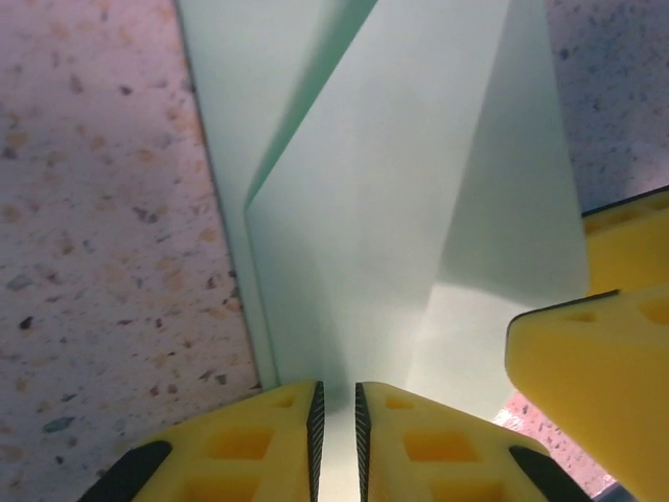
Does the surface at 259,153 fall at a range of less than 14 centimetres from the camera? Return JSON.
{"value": true}
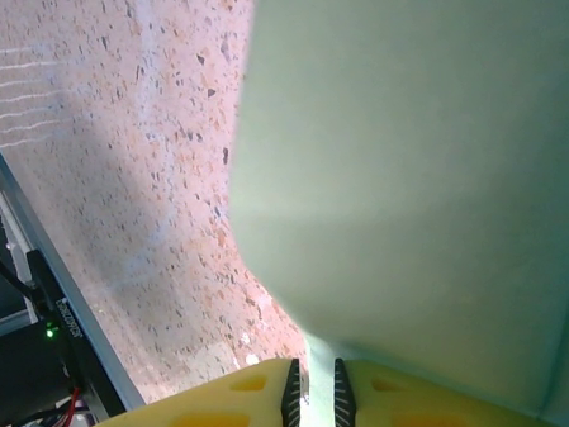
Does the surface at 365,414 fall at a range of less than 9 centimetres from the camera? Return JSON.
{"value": true}
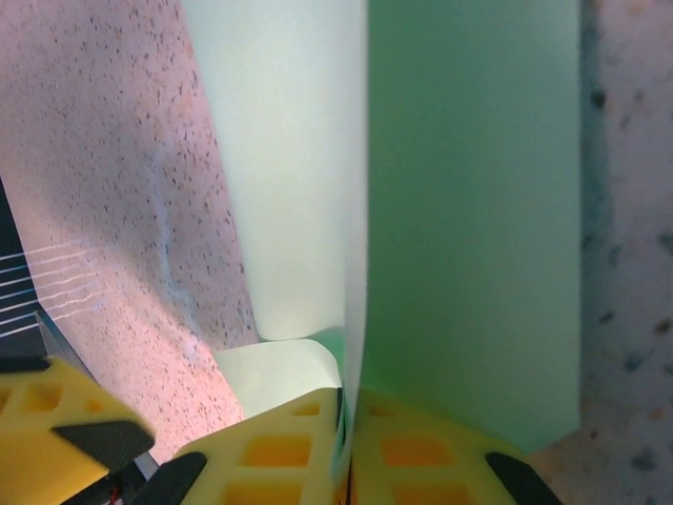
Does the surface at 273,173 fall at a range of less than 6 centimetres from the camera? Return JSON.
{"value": false}
